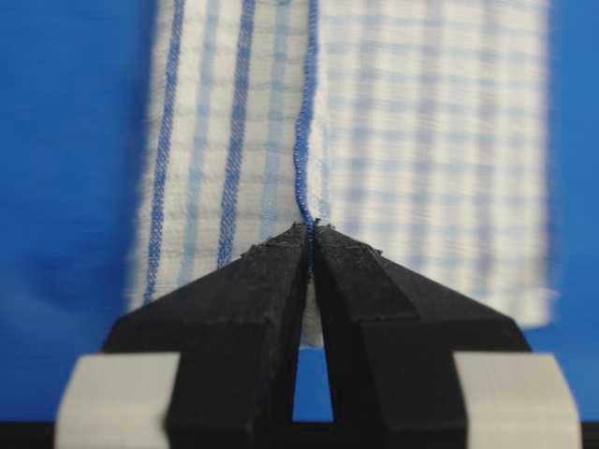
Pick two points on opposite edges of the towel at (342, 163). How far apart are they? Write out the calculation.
Physical size ≈ 16.9 cm
Edges: (145, 163), (547, 163)
Size in pixels = 547 - 145 = 402 px
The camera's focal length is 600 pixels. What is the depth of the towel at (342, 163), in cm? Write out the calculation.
Distance from the camera = focal length * physical size / size in pixels = 600 * 16.9 / 402 = 25.2 cm
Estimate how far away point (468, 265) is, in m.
0.242
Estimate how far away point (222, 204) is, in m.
0.235
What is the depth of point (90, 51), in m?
0.246
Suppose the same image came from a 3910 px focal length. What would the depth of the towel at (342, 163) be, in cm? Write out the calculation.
Distance from the camera = focal length * physical size / size in pixels = 3910 * 16.9 / 402 = 164.4 cm
